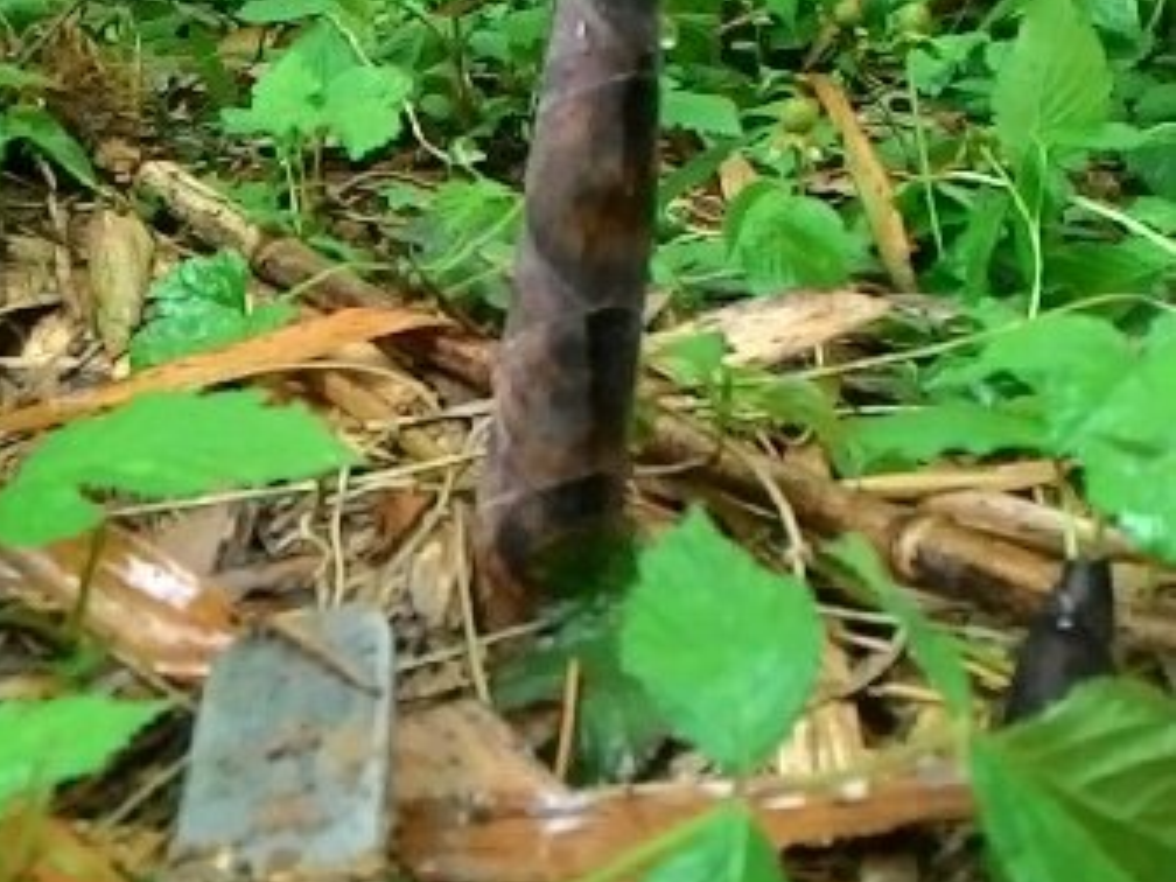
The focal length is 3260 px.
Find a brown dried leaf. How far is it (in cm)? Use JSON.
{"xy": [211, 369], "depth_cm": 113.4}
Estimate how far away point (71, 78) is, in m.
1.520
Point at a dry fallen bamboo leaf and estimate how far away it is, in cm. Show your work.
Pixel: (579, 831)
Edge pixels: (397, 824), (971, 803)
Span in pixels = √((971 - 397)² + (824 - 803)²) = 574 px
Physical span ≈ 15.7 cm
Distance = focal length × physical span / span in pixels = 3260 × 15.7 / 574 = 89.2 cm
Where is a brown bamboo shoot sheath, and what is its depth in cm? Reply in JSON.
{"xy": [582, 232], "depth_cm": 98.4}
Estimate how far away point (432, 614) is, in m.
1.017
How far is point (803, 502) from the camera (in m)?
1.046
